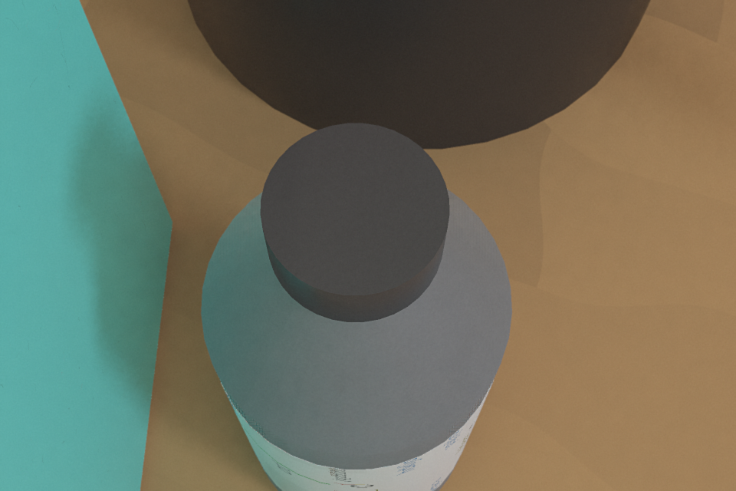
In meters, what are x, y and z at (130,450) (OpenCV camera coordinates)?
(-0.063, 0.054, 0.276)

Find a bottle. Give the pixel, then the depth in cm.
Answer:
[356, 315], 16.8 cm

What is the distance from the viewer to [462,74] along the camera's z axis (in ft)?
0.949

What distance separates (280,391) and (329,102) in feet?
0.470

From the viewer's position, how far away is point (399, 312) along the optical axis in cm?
17.6

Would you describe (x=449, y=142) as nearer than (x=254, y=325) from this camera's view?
No

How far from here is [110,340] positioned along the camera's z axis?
9.84 inches

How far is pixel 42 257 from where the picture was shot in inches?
7.77

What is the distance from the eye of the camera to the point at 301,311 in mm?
177

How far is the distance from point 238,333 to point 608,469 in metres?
0.145

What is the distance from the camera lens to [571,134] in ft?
1.098

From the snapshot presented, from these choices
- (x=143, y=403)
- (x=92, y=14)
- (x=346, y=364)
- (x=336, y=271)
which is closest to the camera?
(x=336, y=271)

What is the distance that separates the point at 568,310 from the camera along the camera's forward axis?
1.023 ft

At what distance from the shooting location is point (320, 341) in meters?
0.179

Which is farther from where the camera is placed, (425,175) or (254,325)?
(254,325)

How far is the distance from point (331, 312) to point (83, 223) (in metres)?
0.081

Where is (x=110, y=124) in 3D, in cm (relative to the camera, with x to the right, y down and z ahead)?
(-6.0, -2.8, 24.2)
